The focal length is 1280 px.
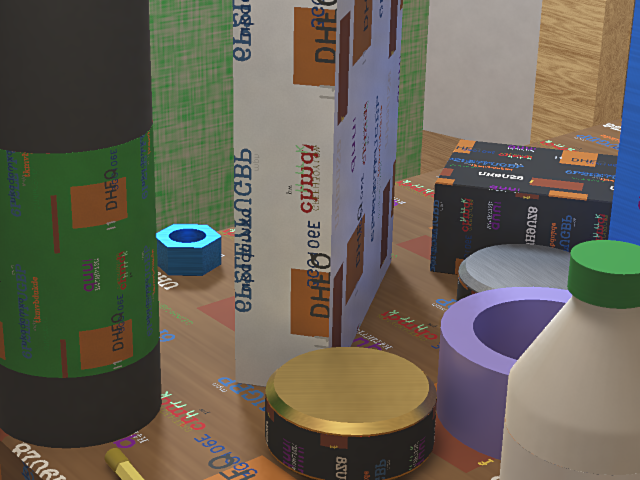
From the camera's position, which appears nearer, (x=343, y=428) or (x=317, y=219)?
(x=343, y=428)

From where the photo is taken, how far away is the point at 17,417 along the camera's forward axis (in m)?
0.642

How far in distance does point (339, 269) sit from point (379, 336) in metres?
0.086

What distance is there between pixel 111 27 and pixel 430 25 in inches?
134.72

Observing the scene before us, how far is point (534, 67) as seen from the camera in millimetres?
3747

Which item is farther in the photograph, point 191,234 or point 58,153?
point 191,234

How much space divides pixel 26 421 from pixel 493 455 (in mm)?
233

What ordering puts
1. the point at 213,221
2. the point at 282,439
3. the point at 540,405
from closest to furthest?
the point at 540,405, the point at 282,439, the point at 213,221

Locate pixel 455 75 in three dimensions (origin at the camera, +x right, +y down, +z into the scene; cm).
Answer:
(41.3, -50.2, 392.0)

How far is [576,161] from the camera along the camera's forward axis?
0.866m

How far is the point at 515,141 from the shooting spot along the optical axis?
12.669 ft

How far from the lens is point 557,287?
745 millimetres

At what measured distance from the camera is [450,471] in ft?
2.061

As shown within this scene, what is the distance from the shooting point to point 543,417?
0.448m

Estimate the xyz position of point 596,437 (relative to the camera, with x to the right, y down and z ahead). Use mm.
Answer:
(95, 68, 440)

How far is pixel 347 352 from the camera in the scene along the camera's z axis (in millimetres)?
666

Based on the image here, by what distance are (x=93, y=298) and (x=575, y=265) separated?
0.259 meters
